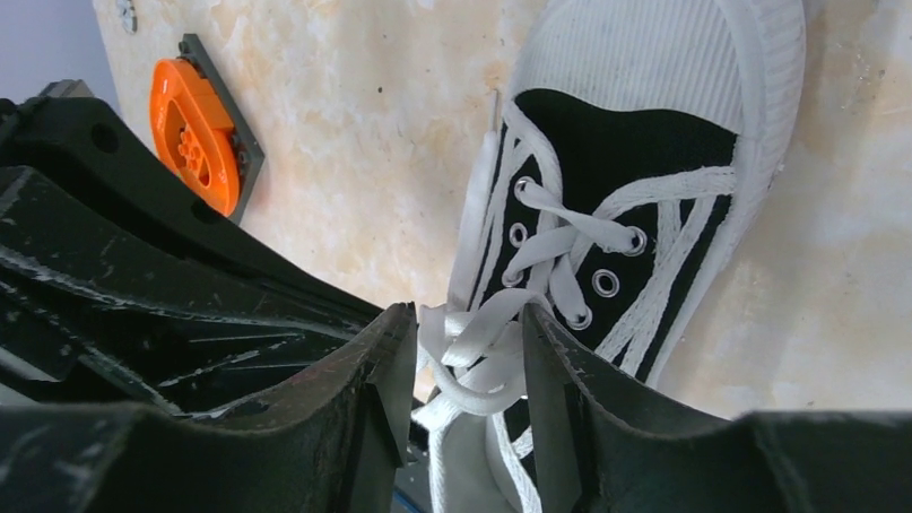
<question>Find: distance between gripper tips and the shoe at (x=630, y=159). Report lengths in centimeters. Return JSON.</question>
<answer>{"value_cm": 6.6}</answer>
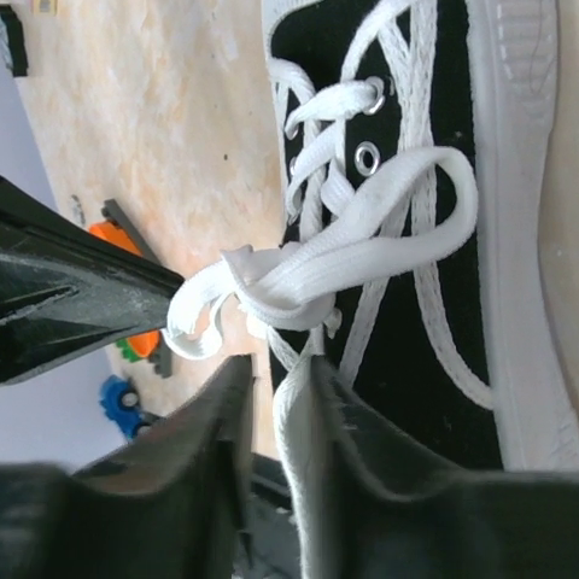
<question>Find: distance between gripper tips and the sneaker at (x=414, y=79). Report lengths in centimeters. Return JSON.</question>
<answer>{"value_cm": 8.2}</answer>
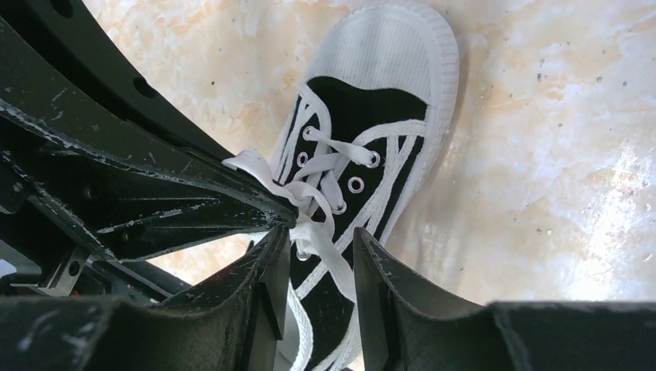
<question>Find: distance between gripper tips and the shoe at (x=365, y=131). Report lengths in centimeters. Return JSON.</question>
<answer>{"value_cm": 5.9}</answer>
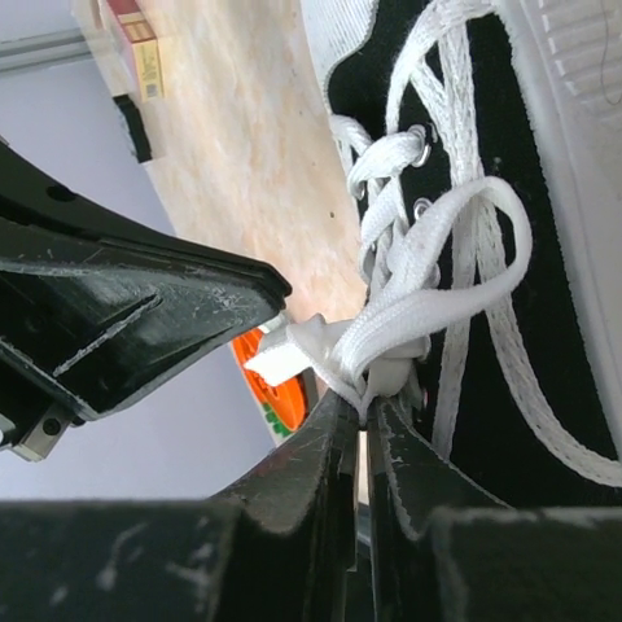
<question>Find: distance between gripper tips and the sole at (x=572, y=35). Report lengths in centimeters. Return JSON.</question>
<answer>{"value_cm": 9.5}</answer>
